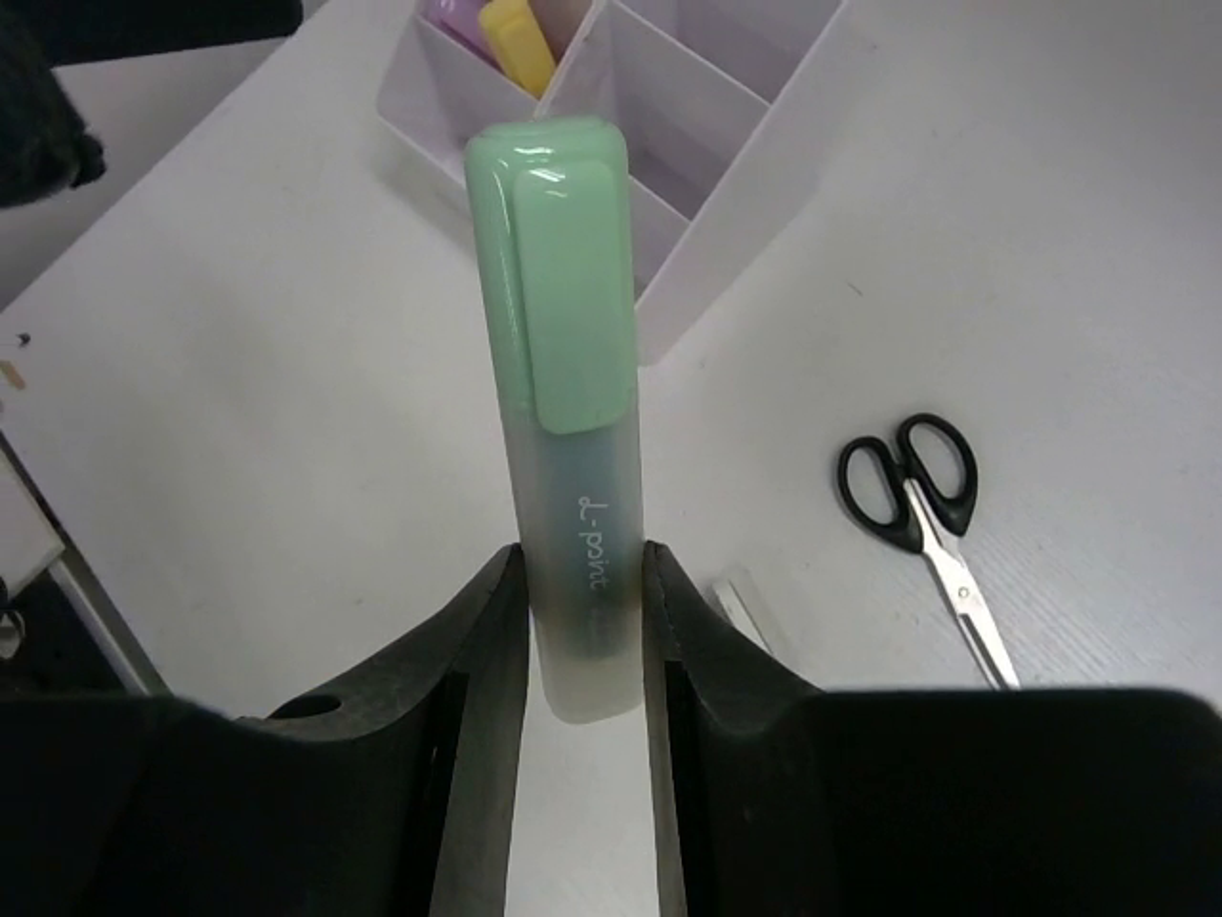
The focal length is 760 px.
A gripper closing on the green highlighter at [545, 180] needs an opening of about twenty-two millimetres.
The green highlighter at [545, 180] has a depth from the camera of one hundred two millimetres.
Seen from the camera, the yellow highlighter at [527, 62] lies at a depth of three hundred forty-one millimetres.
